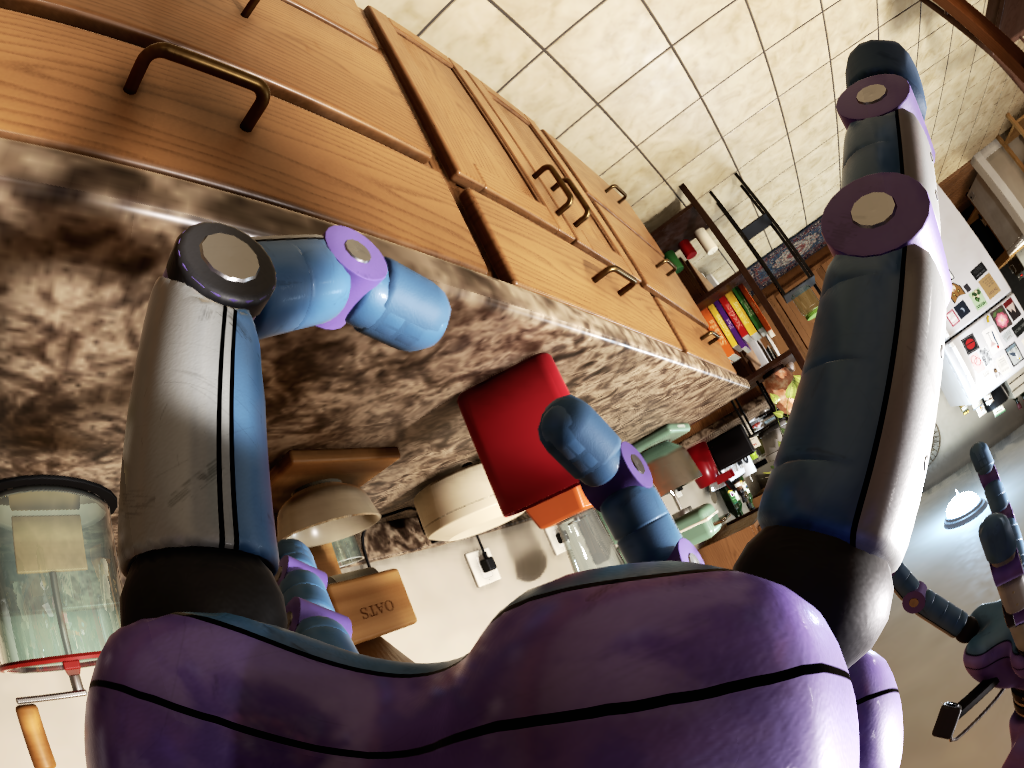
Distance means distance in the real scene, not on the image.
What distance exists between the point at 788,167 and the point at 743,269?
2.828 feet

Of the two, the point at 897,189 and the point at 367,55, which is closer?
the point at 897,189

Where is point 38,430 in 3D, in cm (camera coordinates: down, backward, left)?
(3.4, -24.7, 34.8)

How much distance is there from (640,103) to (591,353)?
1257mm

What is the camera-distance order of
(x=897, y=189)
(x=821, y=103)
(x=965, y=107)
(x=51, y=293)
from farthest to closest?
1. (x=965, y=107)
2. (x=821, y=103)
3. (x=51, y=293)
4. (x=897, y=189)

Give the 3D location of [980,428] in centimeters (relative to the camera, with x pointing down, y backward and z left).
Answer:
(36.3, -277.7, -382.5)

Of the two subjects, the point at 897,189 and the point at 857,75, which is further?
the point at 857,75

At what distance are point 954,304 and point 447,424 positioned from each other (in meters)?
3.70

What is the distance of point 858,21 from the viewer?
1220mm

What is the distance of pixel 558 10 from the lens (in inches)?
39.48

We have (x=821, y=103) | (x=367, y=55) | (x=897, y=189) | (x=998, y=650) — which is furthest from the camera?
(x=821, y=103)

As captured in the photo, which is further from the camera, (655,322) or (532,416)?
(655,322)

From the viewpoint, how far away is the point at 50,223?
0.474 ft

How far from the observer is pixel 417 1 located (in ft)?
2.83

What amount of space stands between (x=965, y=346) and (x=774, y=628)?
3905mm

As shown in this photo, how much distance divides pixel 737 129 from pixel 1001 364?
8.689ft

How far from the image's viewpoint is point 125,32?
0.744ft

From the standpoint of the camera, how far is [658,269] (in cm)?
126.2

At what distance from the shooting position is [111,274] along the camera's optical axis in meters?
0.19

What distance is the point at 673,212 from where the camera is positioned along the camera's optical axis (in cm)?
209.2

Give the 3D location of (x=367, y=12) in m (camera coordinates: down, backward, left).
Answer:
(-0.687, -0.716, 0.267)

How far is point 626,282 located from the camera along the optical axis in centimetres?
85.4

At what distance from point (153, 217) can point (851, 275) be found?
254 mm
